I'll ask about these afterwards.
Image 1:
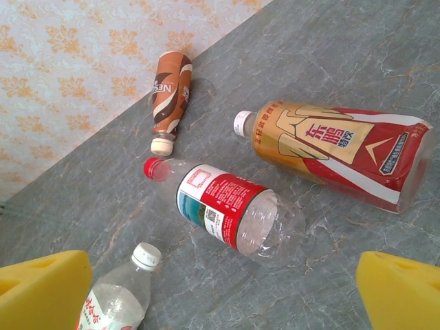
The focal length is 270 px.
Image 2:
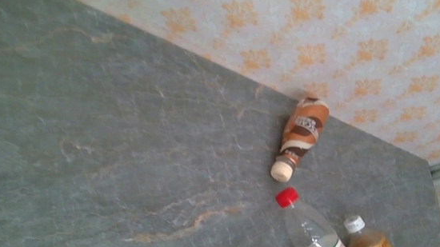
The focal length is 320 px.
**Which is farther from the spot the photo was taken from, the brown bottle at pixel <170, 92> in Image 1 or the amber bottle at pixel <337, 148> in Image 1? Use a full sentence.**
Ranking the brown bottle at pixel <170, 92> in Image 1 and the amber bottle at pixel <337, 148> in Image 1 by depth, the farther comes out as the brown bottle.

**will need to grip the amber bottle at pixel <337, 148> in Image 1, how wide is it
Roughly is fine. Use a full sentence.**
Width-wise, the amber bottle at pixel <337, 148> in Image 1 comes in at 68 millimetres.

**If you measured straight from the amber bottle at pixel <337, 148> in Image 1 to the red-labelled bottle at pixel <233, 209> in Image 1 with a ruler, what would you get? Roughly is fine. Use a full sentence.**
In the real scene, the amber bottle at pixel <337, 148> in Image 1 and the red-labelled bottle at pixel <233, 209> in Image 1 are separated by 102 millimetres, point to point.

